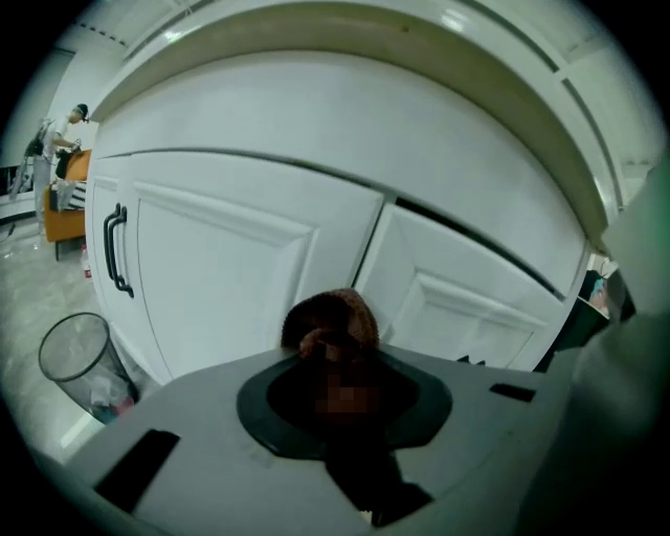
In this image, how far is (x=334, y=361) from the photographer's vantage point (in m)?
0.089

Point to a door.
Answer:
[225,277]

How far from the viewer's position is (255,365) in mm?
66

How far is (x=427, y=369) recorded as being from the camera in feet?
0.210

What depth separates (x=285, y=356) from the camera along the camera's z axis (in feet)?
0.264

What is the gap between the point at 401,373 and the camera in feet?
0.212

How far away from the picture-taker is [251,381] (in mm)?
53

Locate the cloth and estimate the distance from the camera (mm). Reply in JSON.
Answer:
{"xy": [333, 317], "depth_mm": 101}

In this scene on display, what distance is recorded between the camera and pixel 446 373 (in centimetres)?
5.7

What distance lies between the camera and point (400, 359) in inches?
3.06

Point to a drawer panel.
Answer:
[471,315]
